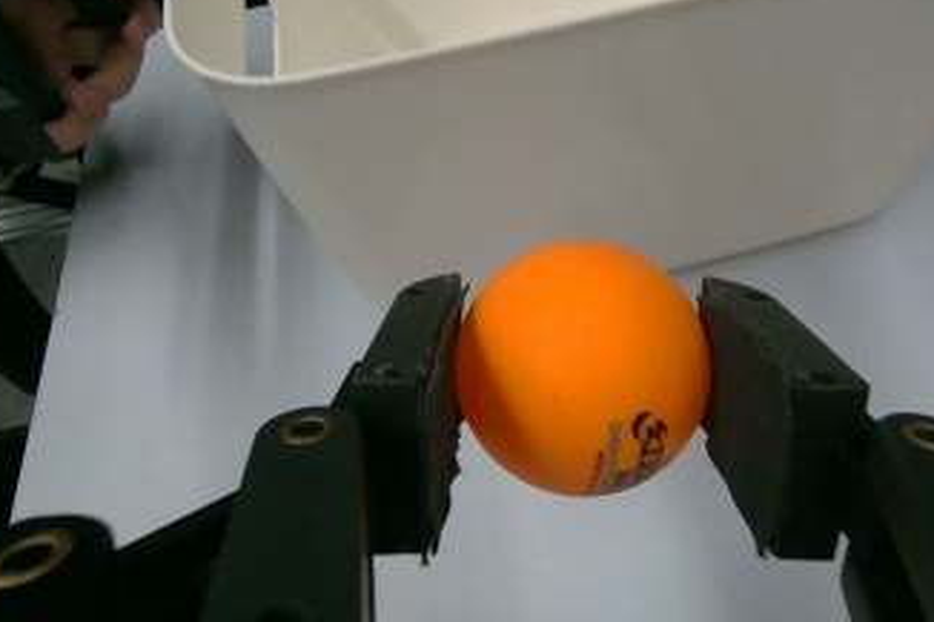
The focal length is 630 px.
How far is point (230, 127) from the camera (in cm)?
35.1
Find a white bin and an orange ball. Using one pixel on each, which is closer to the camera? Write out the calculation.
White bin: at (680, 96), depth ~ 17.3 cm
Orange ball: at (583, 342), depth ~ 7.1 cm
Compare the depths: 7.1 < 17.3
Answer: orange ball
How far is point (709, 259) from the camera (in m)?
0.265
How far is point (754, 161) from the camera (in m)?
0.208
